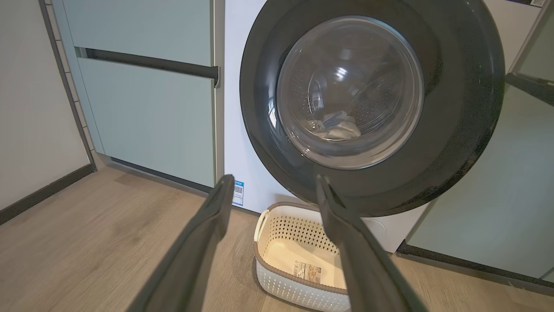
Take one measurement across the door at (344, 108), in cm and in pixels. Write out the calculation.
Real size ≈ 47.4 cm
Edges: (241, 108), (500, 108)
Size in pixels = 500 − 241 = 259 px
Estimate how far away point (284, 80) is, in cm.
50.7
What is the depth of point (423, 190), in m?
0.357
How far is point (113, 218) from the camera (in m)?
0.723
